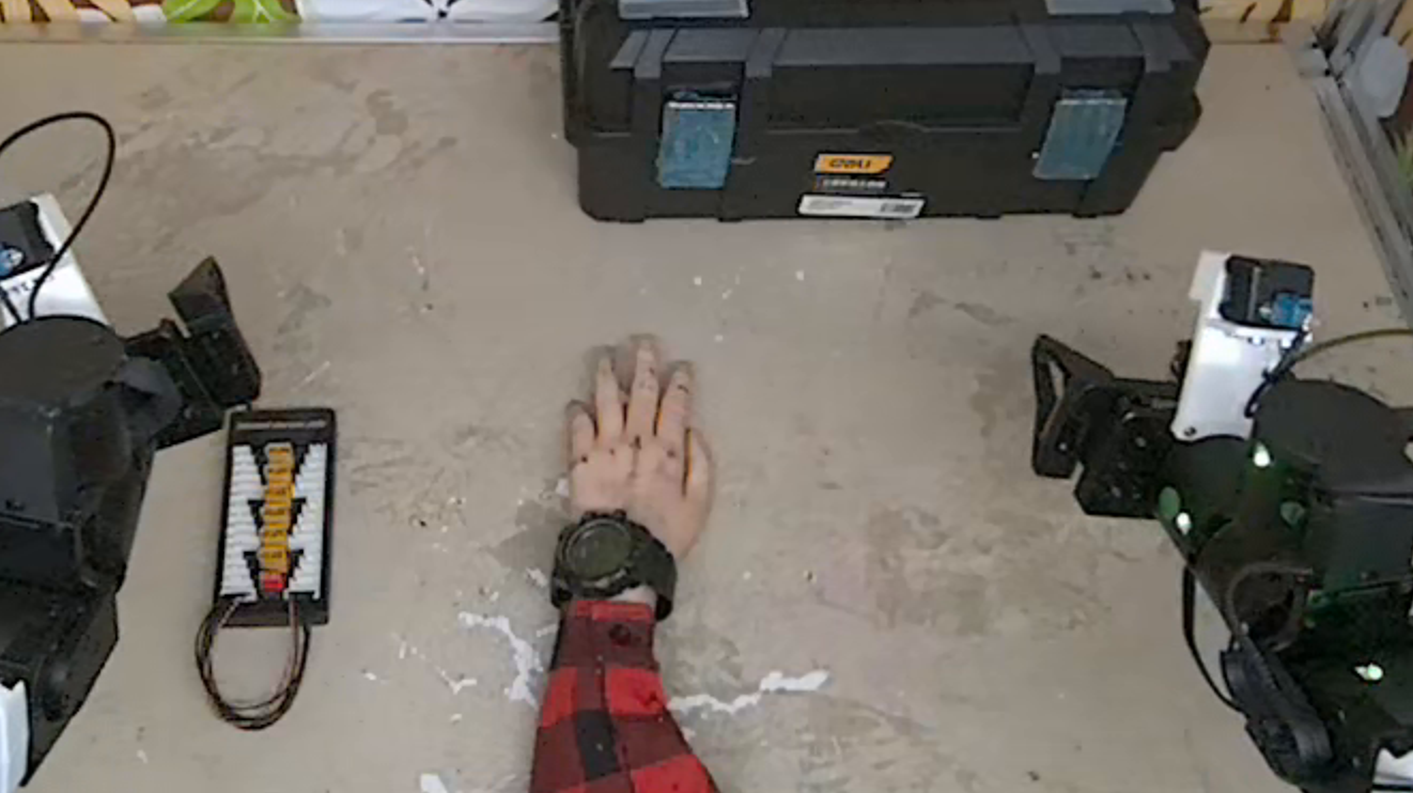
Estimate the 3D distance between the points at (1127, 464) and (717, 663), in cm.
27.8
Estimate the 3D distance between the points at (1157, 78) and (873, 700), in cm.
42.7
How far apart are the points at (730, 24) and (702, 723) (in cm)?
42.1
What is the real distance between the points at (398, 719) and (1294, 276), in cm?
53.1
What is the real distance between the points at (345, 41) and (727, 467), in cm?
47.6
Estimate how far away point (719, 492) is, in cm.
97.9
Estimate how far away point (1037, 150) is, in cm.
103.7
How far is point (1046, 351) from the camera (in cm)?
82.4
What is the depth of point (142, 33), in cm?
127.5
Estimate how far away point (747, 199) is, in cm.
108.2
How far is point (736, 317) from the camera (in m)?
1.07
